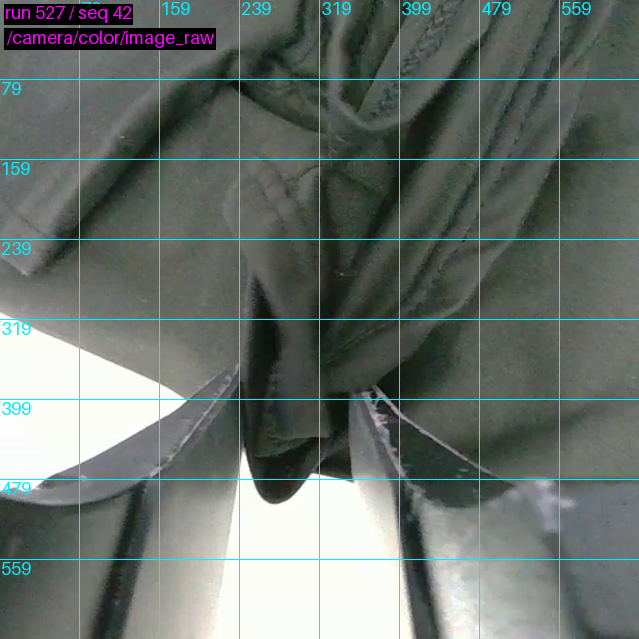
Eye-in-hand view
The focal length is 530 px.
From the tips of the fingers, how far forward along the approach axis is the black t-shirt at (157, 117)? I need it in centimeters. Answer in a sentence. To be level with the black t-shirt at (157, 117), the gripper must still advance 6.4 cm.
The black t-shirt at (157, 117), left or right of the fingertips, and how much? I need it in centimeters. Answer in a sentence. With respect to the gripper tips, the lateral displacement of the black t-shirt at (157, 117) is 4.2 cm to the left.
